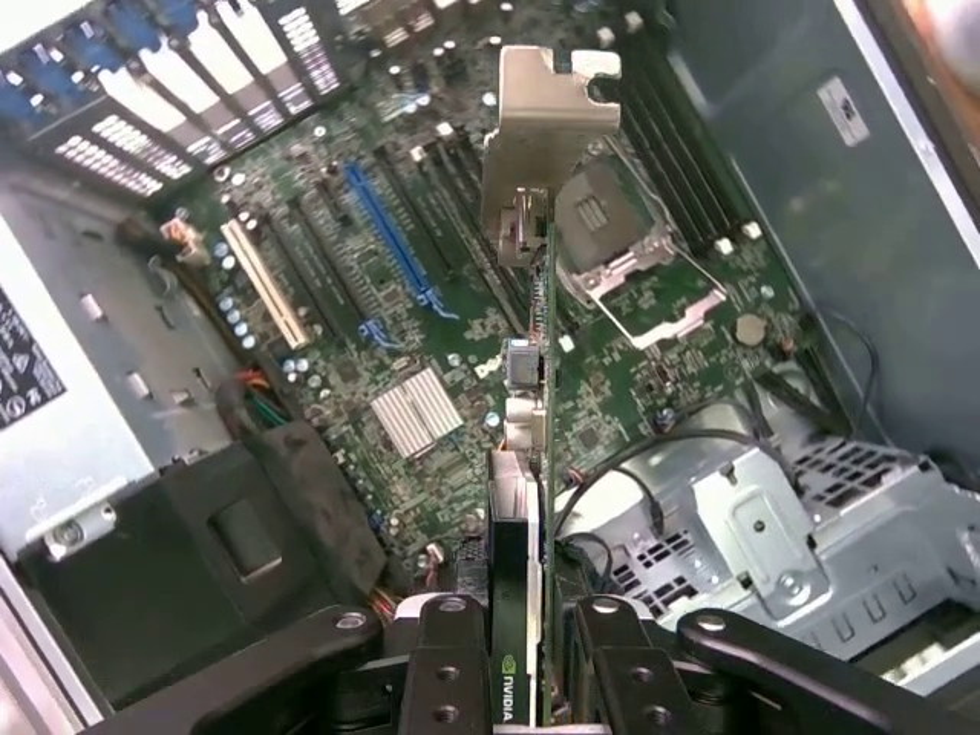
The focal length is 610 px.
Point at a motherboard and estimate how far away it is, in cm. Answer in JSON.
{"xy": [356, 271], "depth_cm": 37.8}
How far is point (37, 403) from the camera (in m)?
0.23
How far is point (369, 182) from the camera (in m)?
0.38
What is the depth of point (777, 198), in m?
0.36
